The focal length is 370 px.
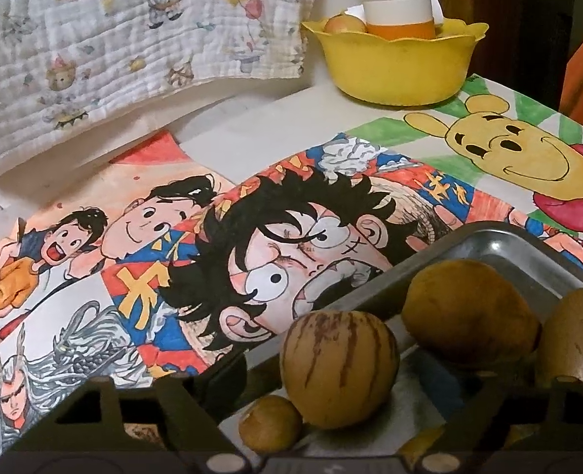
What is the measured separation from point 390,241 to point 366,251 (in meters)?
0.021

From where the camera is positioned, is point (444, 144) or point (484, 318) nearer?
point (484, 318)

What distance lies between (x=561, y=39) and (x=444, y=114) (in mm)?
368

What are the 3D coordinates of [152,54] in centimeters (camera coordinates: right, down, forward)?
(-14.5, -18.7, 32.0)

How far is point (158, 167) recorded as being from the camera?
14.80 inches

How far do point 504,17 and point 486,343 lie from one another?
0.552 meters

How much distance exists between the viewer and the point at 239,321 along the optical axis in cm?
21.5

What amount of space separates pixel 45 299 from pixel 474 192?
14.18 inches

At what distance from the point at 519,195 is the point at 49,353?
37.7 centimetres

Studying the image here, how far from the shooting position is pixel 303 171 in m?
0.318

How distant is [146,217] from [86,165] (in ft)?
0.378

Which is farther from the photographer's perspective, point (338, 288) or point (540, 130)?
point (540, 130)

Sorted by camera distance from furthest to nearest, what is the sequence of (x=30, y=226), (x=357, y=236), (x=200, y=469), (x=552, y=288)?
(x=30, y=226), (x=357, y=236), (x=552, y=288), (x=200, y=469)

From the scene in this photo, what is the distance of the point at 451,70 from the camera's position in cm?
34.7

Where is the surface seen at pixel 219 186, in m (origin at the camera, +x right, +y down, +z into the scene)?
(-0.065, -0.045, 0.324)

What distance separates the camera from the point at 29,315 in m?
0.238

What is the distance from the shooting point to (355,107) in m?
0.416

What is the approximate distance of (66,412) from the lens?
2.94 inches

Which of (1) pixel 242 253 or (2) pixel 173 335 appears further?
(1) pixel 242 253

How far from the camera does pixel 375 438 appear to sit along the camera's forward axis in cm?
14.8

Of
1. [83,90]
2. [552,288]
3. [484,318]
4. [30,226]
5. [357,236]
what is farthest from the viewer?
[30,226]

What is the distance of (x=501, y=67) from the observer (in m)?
0.486

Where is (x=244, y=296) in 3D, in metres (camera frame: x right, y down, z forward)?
(-0.030, 0.037, 0.229)
